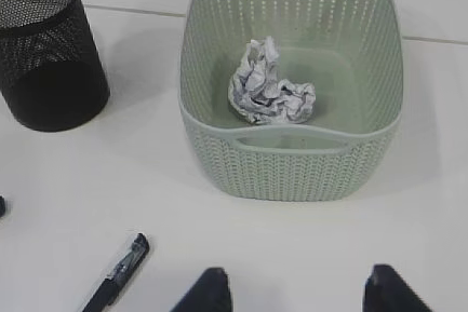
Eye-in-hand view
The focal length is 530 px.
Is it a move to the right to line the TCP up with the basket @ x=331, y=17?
yes
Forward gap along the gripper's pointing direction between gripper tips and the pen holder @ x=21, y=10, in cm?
34.7 centimetres
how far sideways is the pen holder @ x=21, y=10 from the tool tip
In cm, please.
21.2 centimetres left
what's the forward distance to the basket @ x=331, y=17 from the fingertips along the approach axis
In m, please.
0.402 metres
